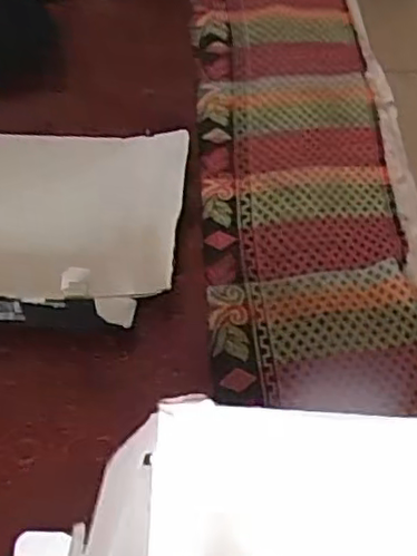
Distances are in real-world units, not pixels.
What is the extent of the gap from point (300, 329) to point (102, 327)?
0.182 m

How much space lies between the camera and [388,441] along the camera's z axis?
0.510m

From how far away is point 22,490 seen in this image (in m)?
0.569

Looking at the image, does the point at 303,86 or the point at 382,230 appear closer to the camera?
the point at 382,230

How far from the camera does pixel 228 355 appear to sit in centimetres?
64.3

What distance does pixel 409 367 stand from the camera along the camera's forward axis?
2.061ft

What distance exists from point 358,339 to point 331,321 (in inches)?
1.21

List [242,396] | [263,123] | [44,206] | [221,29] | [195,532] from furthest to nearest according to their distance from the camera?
1. [221,29]
2. [263,123]
3. [44,206]
4. [242,396]
5. [195,532]

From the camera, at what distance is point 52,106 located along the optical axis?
85.4cm

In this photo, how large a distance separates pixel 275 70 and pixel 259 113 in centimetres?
8.2

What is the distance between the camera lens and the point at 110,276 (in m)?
0.675

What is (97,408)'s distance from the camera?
2.022 ft

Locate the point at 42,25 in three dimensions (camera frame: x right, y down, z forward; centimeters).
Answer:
(-20.0, -30.9, 91.7)

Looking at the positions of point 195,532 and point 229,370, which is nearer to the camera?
point 195,532

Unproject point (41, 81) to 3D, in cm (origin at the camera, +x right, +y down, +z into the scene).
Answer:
(-20.8, -24.7, 94.3)

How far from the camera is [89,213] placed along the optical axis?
0.710 metres

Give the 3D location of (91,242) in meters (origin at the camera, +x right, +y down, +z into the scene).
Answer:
(-0.108, -0.033, 0.690)

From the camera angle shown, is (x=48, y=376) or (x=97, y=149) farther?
(x=97, y=149)

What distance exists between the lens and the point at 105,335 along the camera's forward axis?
25.91 inches

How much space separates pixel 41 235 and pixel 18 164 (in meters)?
0.105

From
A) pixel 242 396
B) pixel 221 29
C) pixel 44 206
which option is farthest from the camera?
pixel 221 29

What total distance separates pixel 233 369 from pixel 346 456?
15.2 centimetres

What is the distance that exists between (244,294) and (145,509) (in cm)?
25.0
